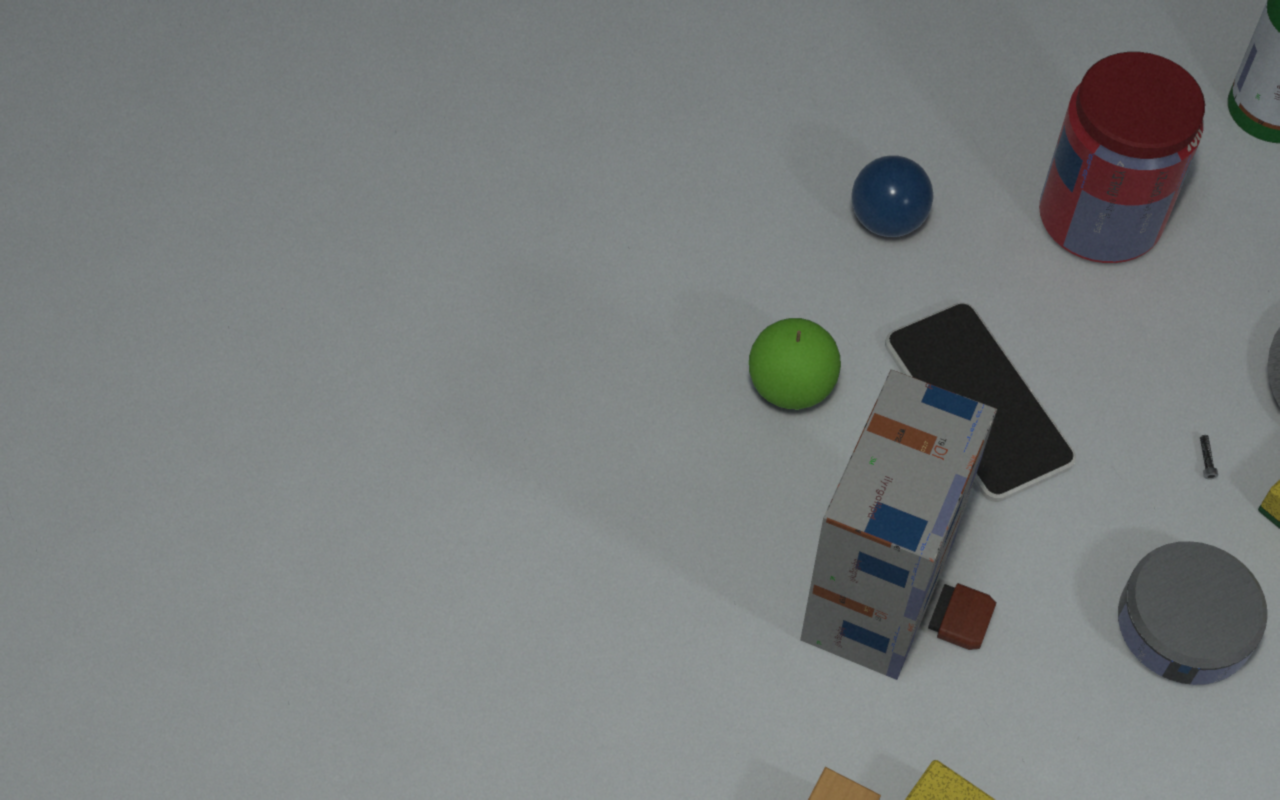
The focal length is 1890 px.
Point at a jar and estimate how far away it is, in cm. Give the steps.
Location: (1122, 156)
Edge pixels: (1089, 259), (1157, 55)
Apparent span = sqrt((1157 - 1089)^2 + (259 - 55)^2) = 215 px
Physical span: about 14.7 cm
Depth = focal length * physical span / apparent span = 1890 * 14.7 / 215 = 129.2 cm
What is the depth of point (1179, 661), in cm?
113.3
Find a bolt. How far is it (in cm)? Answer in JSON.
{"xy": [1208, 458], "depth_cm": 123.3}
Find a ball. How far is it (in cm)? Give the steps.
Location: (892, 196)
Edge pixels: (864, 225), (921, 167)
Apparent span = sqrt((921 - 864)^2 + (225 - 167)^2) = 81 px
Physical span: about 5.6 cm
Depth = focal length * physical span / apparent span = 1890 * 5.6 / 81 = 130.7 cm
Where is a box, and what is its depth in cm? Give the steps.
Location: (894, 522)
Edge pixels: (832, 497), (951, 546)
Apparent span = sqrt((951 - 832)^2 + (546 - 497)^2) = 129 px
Physical span: about 7.4 cm
Depth = focal length * physical span / apparent span = 1890 * 7.4 / 129 = 108.4 cm
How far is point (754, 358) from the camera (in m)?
1.23
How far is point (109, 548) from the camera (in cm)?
120.4
